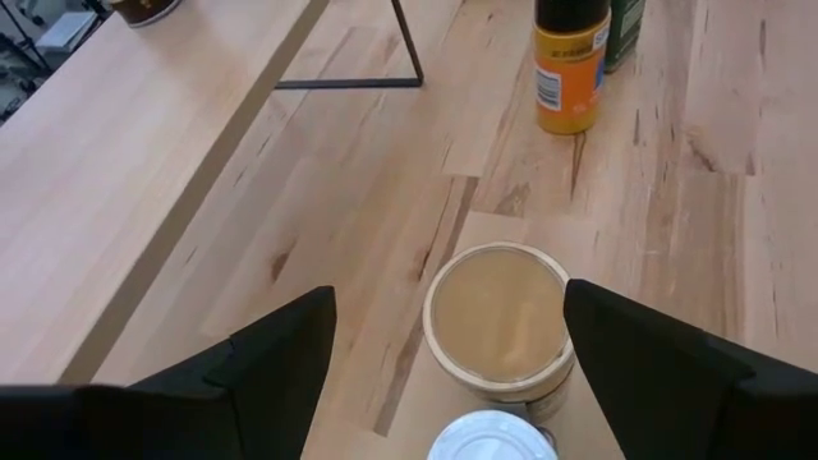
Input: Which has less clearance from the photo's bottom edge, the green-lidded jar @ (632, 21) or the white lid @ (490, 435)?
Output: The white lid.
Input: If every pixel's x is replaced by image width minus x, does the white lid @ (490, 435) then sit to the right or left of the green-lidded jar?
Output: Right.
Input: Would telling the robot to swing its gripper rightward in the camera frame send it away from it or toward it, with respect to the green-lidded jar?
Output: Toward it.
Input: If this photo were mirrored horizontally, on which side of the black lid @ (569, 19) would the gripper appear, left or right?
Output: Right.
Input: If you swept your eyes down from the top edge of the picture, which of the white lid @ (490, 435) or the green-lidded jar would you come to first?
Output: The green-lidded jar.
Input: A rope from the camera is just long enough to reach the white lid @ (490, 435). Would it reach the green-lidded jar too?
Output: No.
